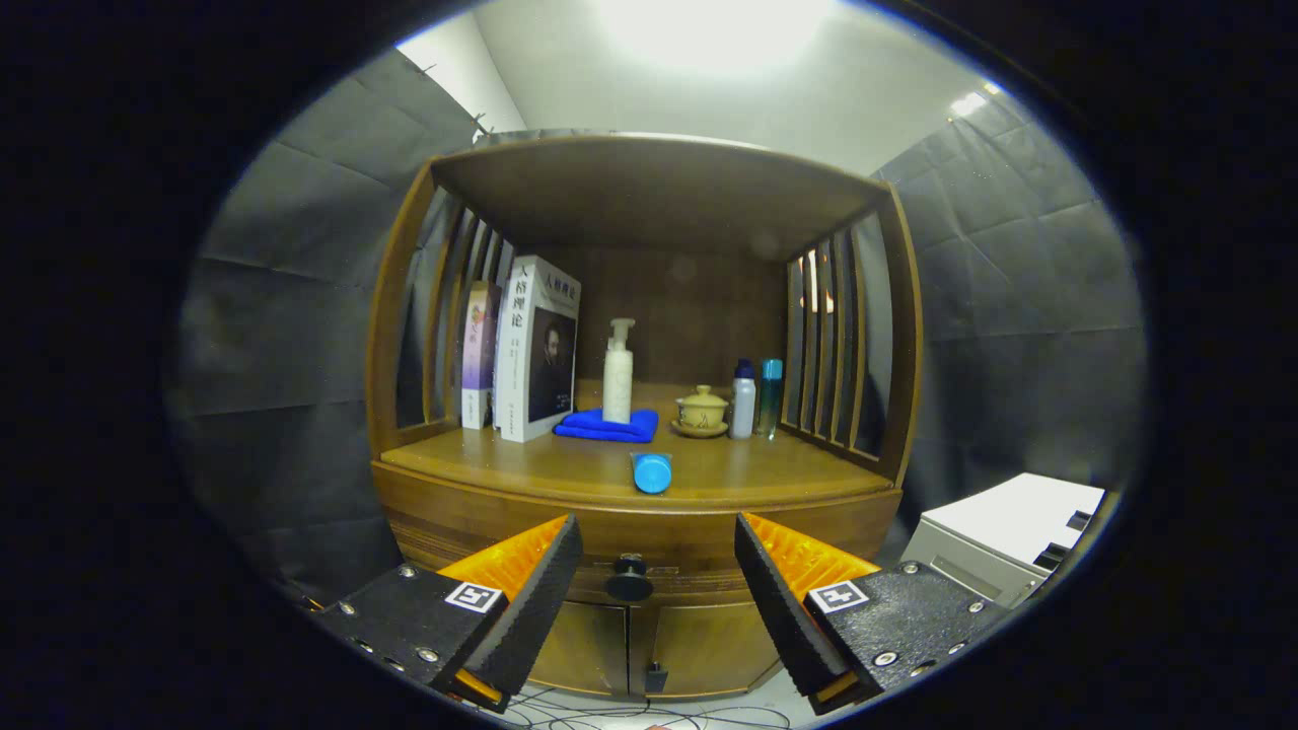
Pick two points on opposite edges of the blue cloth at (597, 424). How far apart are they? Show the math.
Actual size ≈ 14.1 cm
Opposite edges: (559, 424), (656, 426)
Size in the image = sqrt((656 - 559)^2 + (426 - 424)^2) = 97 px
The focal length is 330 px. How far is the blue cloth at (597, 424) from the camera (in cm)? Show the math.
Depth = focal length * actual size / size in the image = 330 * 14.1 / 97 = 48.0 cm
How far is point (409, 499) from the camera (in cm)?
23.2
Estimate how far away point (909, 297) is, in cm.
25.6
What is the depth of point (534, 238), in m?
0.533
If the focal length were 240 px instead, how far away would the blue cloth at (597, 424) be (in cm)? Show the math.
Depth = focal length * actual size / size in the image = 240 * 14.1 / 97 = 34.9 cm
